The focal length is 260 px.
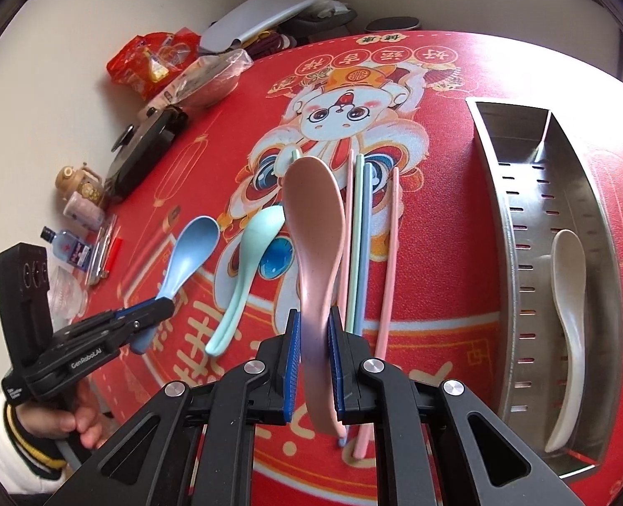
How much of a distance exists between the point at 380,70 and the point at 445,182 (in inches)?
9.18

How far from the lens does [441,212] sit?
17.7 cm

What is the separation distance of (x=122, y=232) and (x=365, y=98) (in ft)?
1.558

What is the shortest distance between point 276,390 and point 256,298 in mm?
146

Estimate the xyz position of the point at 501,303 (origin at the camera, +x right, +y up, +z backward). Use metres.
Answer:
(0.123, -0.032, -0.130)

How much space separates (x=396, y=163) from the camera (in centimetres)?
21.2

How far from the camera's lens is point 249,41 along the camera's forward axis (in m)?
0.588

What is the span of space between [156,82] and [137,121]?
0.564ft

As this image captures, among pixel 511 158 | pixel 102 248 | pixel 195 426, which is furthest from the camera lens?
pixel 102 248

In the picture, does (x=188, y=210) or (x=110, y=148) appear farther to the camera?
(x=110, y=148)

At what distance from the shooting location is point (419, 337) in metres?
0.148

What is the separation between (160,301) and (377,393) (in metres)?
0.186

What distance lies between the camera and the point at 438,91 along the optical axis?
234 millimetres

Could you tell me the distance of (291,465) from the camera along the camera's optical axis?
5.42 inches

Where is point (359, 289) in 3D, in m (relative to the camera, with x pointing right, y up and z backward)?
(0.033, -0.025, -0.173)

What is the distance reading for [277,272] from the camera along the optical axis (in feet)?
0.698

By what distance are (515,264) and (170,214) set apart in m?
0.394

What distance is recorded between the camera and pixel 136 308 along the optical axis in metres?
0.170

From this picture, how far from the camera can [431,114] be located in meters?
0.222

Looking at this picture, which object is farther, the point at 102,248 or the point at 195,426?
the point at 102,248

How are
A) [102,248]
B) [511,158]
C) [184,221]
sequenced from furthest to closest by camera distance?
[102,248], [184,221], [511,158]

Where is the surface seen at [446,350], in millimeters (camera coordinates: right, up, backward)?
(85, -61, -137)

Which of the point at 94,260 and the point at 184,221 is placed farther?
the point at 94,260
